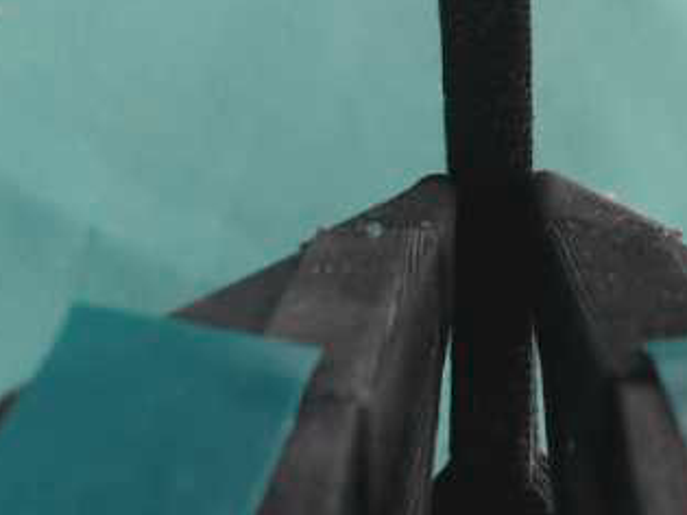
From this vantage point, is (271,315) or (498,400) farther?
(498,400)

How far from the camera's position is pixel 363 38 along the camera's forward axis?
0.459m

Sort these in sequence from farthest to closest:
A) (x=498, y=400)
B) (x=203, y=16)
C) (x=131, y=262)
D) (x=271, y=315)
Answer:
(x=203, y=16)
(x=131, y=262)
(x=498, y=400)
(x=271, y=315)

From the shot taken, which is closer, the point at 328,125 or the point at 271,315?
the point at 271,315

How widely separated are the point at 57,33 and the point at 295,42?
3.15 inches

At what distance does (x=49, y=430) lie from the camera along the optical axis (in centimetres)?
8.1

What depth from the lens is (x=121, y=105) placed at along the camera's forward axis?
15.47 inches

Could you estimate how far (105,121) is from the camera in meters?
0.387

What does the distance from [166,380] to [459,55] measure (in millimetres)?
74

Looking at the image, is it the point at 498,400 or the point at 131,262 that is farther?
the point at 131,262

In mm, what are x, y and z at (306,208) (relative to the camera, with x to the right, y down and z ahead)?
(-11, -14, 410)

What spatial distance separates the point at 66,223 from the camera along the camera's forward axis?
0.365 metres

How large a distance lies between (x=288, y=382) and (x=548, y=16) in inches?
17.70

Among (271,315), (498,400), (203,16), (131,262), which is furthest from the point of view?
(203,16)

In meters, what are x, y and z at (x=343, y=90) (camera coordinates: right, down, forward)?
(0.000, -0.053, 0.442)

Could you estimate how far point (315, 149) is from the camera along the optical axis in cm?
42.3

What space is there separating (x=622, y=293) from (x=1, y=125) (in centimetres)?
28.8

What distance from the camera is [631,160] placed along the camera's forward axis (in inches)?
19.73

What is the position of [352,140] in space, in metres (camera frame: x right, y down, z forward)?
(0.003, -0.036, 0.432)

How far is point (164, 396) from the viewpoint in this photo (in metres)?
0.085

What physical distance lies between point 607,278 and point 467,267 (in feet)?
0.151

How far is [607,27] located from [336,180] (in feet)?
0.549

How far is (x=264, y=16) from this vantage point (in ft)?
1.442
